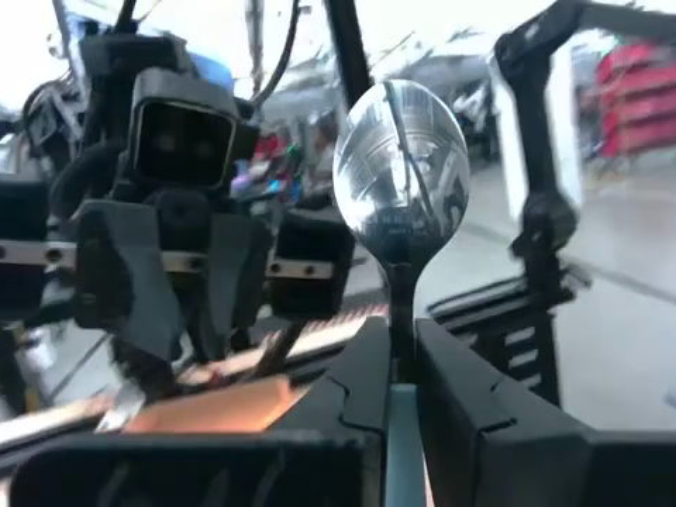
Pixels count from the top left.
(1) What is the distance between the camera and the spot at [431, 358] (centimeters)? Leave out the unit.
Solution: 8.1
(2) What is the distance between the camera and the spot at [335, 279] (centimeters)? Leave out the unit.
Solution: 26.1
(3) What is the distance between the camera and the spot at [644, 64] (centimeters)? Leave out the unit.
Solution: 450.7
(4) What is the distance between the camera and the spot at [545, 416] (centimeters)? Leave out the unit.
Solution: 6.0
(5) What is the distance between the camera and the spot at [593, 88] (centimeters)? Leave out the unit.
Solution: 463.7
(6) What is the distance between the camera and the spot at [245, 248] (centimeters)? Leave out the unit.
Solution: 21.5
